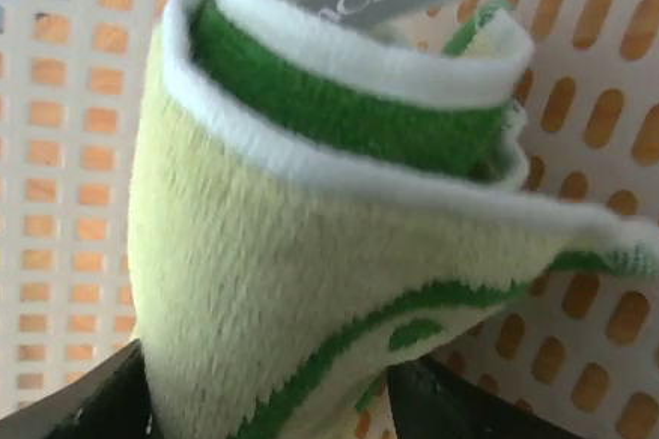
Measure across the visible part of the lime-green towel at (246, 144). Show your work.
Real span: about 6.3 cm
Endpoints: (162, 20), (394, 362)
Span in pixels = sqrt((394 - 162)^2 + (362 - 20)^2) = 413 px
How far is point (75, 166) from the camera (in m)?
0.156
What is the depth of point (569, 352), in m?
0.120
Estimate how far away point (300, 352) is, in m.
0.089
